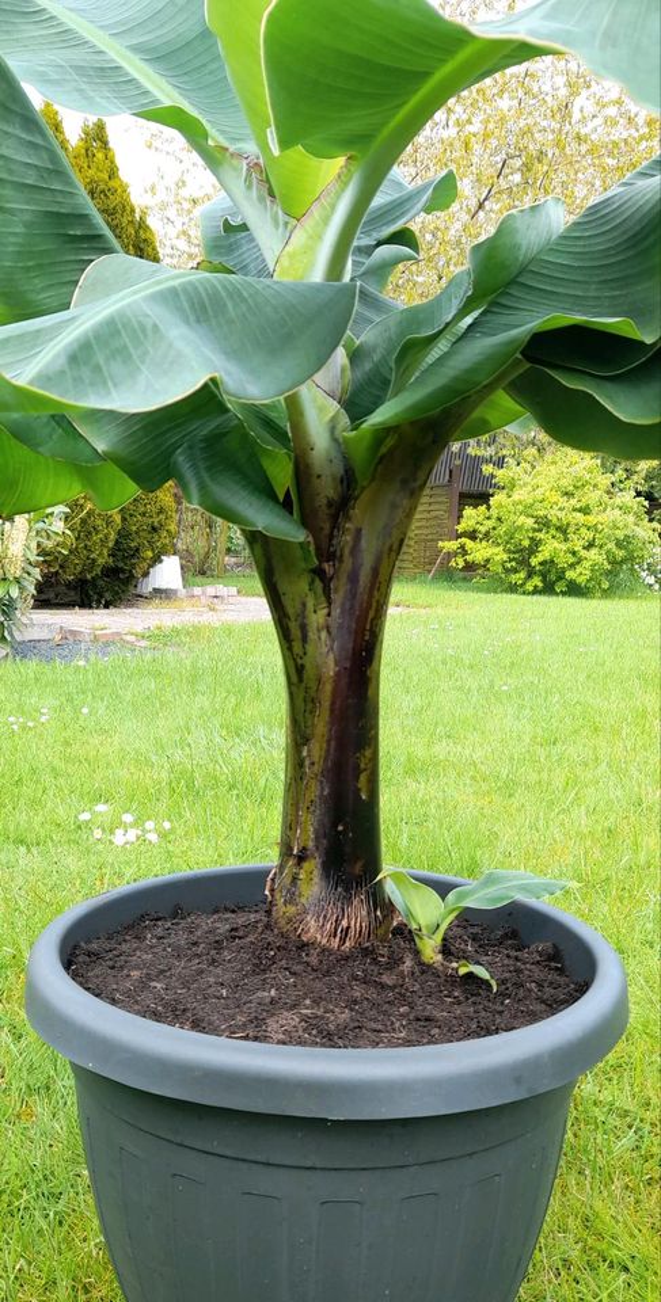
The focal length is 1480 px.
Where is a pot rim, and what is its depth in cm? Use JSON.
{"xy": [303, 1063], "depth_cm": 108.5}
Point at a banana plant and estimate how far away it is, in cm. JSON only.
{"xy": [454, 903], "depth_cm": 134.5}
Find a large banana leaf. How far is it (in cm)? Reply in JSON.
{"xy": [448, 308], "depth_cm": 121.0}
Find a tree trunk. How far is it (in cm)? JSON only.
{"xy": [338, 700], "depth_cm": 133.0}
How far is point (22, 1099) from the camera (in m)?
1.760
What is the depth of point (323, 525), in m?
1.322
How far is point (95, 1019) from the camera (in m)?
1.158
